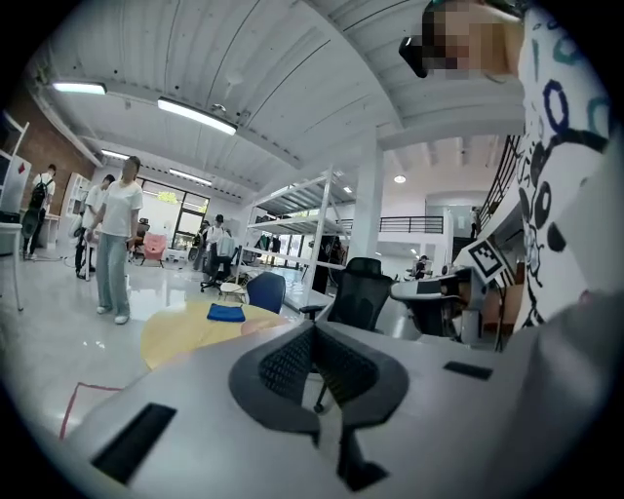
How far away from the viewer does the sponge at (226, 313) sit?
56.7 centimetres
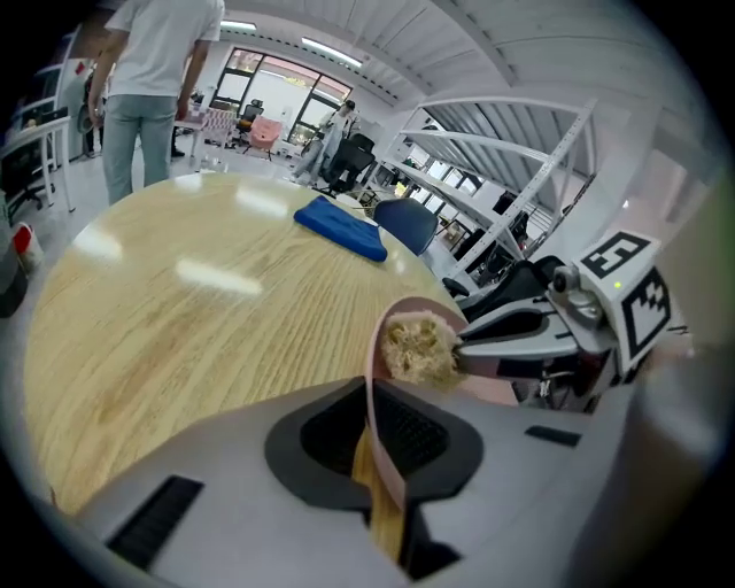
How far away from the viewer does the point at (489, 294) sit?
96.9 centimetres
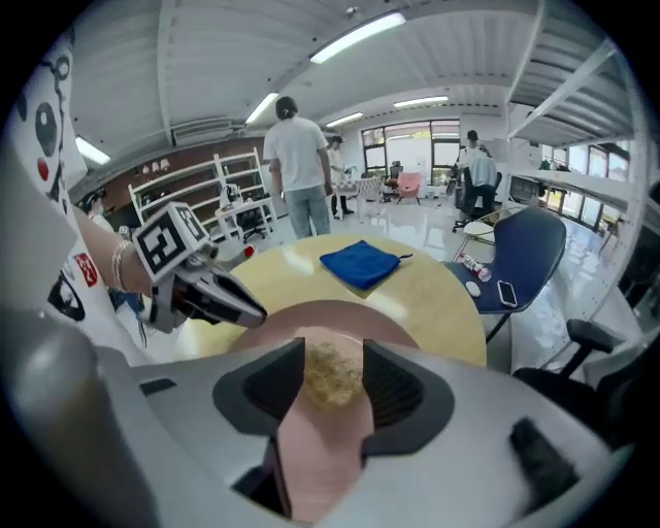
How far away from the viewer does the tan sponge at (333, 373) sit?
17.3 centimetres
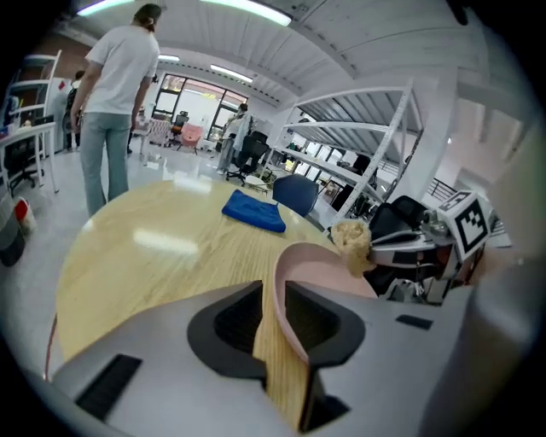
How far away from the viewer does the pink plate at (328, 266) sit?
27.1 centimetres
